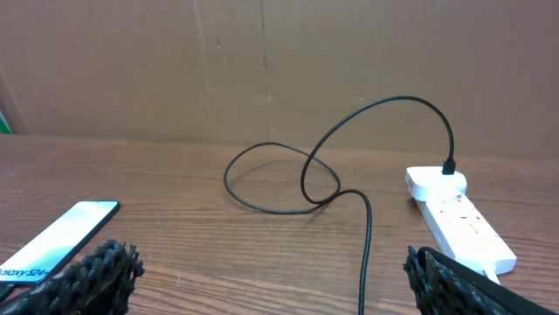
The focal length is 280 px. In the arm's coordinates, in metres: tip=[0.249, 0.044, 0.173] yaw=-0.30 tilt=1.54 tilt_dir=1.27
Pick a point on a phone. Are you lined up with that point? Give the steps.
Phone: at (47, 253)
Where the gripper would land if lowered vertically: below the picture
Offset right in the picture ≈ -0.299 m
Offset up in the picture ≈ 0.193 m
Picture right, in the arm's axes = (cos(yaw), sin(yaw)) = (cos(-0.30), sin(-0.30)) = (0.955, -0.296)
Picture up, in the arm's axes = (-sin(yaw), cos(yaw)) = (0.296, 0.955)
Move = offset right · picture right + offset up · picture up = -0.299 · (0.955, -0.296) + 0.193 · (0.296, 0.955) = (-0.228, 0.273) m
Target = tip + move = (0.249, 0.044) + (-0.228, 0.273) = (0.021, 0.317) m
Distance to move = √((-0.228)² + 0.273²) = 0.356 m
Lined up (within 0.02 m)? 0.356 ≥ 0.02, so no
